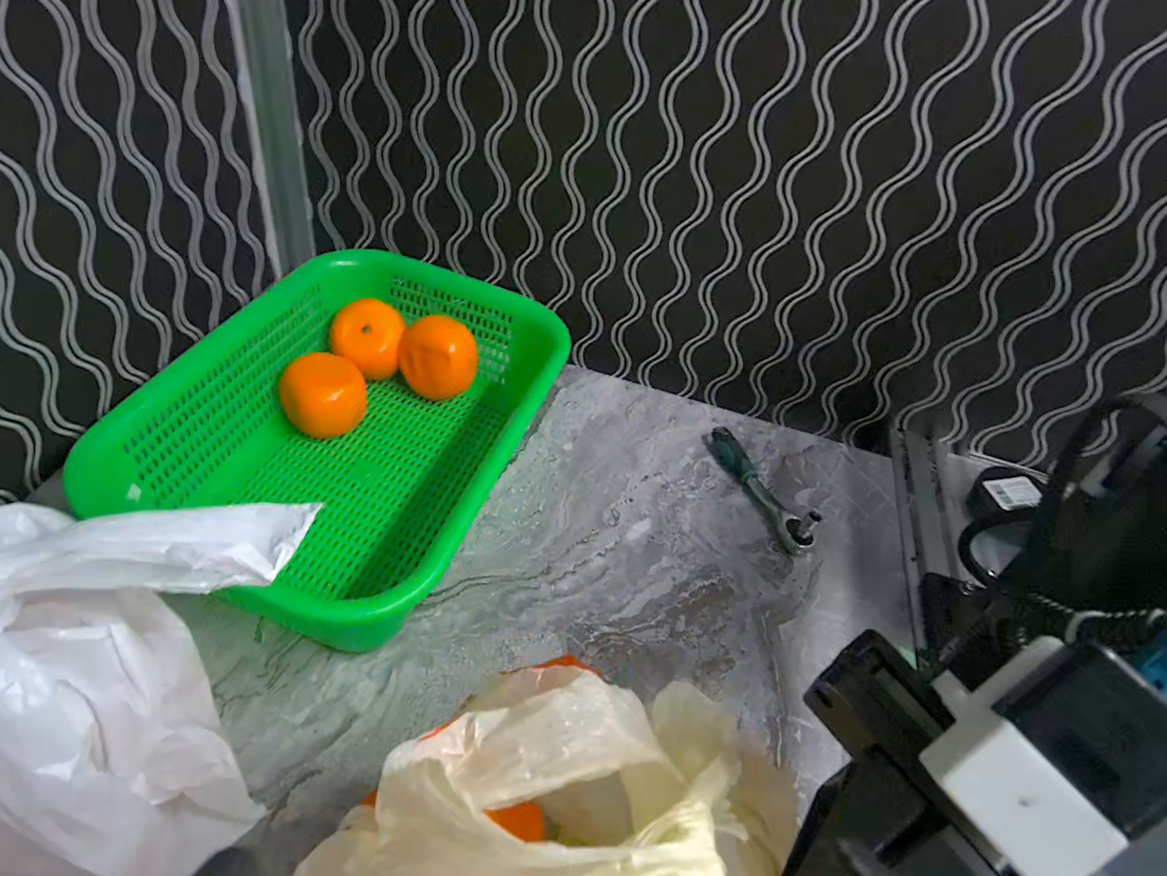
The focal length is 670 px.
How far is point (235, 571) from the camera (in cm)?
31.4
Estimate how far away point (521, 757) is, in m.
0.224
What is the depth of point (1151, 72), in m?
0.503
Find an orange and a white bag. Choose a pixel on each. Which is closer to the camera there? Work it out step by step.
Orange: at (320, 388), depth ≈ 59.8 cm
White bag: at (14, 755), depth ≈ 27.8 cm
Comparison: 27.8 < 59.8
Closer to the camera: white bag
